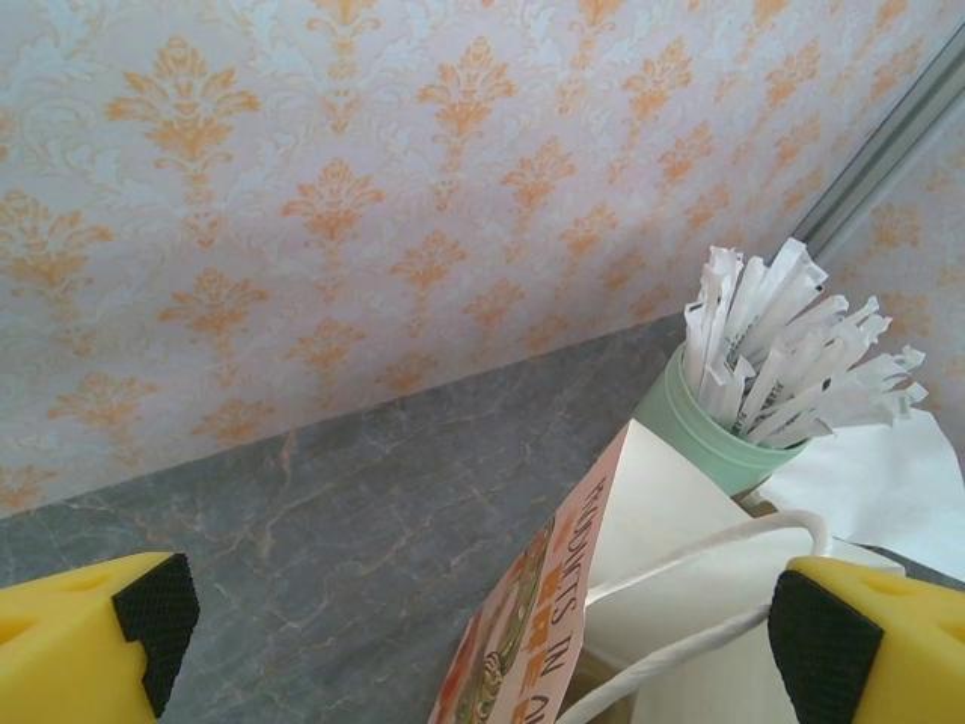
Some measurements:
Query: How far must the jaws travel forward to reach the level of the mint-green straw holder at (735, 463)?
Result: 0.261 metres forward.
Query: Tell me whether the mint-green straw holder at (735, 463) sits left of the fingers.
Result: No.
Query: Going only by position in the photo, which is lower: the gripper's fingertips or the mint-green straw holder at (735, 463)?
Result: The gripper's fingertips.
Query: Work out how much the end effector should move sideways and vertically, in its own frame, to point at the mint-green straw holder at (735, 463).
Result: 0.169 metres right, then 0.162 metres down.
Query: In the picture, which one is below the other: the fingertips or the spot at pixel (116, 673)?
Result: The spot at pixel (116, 673).
